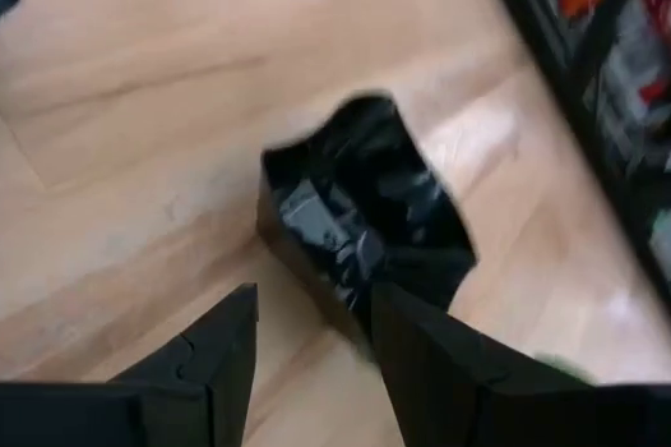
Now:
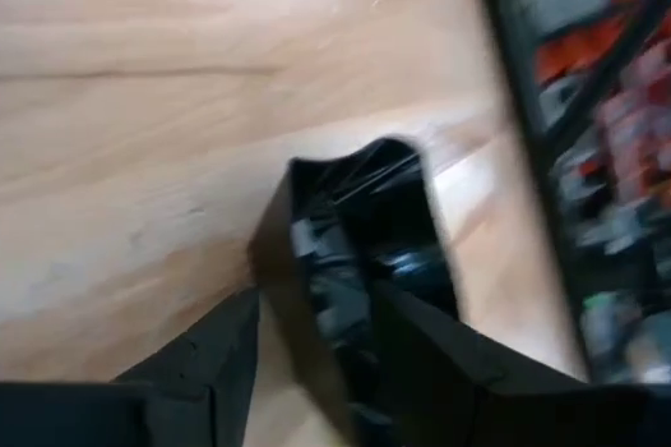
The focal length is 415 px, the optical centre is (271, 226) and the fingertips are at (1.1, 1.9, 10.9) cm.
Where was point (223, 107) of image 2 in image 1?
[223, 97]
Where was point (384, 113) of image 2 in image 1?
[380, 74]
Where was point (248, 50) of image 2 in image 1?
[232, 48]
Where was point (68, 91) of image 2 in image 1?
[102, 106]
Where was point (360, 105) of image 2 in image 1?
[353, 72]
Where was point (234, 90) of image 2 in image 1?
[230, 81]
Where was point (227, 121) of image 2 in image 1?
[228, 107]
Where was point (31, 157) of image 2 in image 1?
[84, 158]
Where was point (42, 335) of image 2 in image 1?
[112, 284]
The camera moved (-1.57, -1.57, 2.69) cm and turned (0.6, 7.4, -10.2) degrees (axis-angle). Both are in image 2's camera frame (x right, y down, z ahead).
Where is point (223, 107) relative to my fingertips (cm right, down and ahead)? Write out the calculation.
Match in image 1: (223, 97)
Lens distortion: small
Without the rotation = (223, 97) rotated by (-0.6, -7.4, 10.2) degrees = (192, 88)
Disparity in x = 192 - 223 = -31 px
Pixels from centre = 192 - 271 = -79 px
Depth = (focal length * move right - pixels from centre * move ahead) / disparity = (415 * (-1.57) - (-79) * 2.69) / (-31) = (-651.55 - (-212.51)) / (-31) = -439.04 / (-31) = 14.2 cm
Right of the camera = (x - centre x) * depth / focal length = (223 - 271) * 14.2 / 415 = -1.6 cm
Down from the camera = (y - centre y) * depth / focal length = (107 - 226) * 14.2 / 415 = -4.1 cm
Offset = (right, down, depth) - fingertips = (-1.6, -4.1, 14.2) - (1.1, 1.9, 10.9) = (-2.7, -6.0, 3.3) cm
If I closed now, would that point be between the fingertips? no
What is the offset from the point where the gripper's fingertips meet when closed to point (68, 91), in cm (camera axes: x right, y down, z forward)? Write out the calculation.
Match in image 1: (102, 106)
Lens distortion: small
Without the rotation = (102, 106) rotated by (-0.6, -7.4, 10.2) degrees = (62, 69)
Disparity in y = 69 - 91 = -22 px
Pixels from centre = 69 - 226 = -157 px
Depth = (focal length * move down - pixels from centre * move ahead) / disparity = (415 * (-1.57) - (-157) * 2.69) / (-22) = (-651.55 - (-422.33)) / (-22) = -229.22 / (-22) = 10.4 cm
Right of the camera = (x - centre x) * depth / focal length = (68 - 271) * 10.4 / 415 = -5.1 cm
Down from the camera = (y - centre y) * depth / focal length = (91 - 226) * 10.4 / 415 = -3.4 cm
Offset = (right, down, depth) - fingertips = (-5.1, -3.4, 10.4) - (1.1, 1.9, 10.9) = (-6.2, -5.3, -0.5) cm
If I closed now, would that point be between the fingertips? no
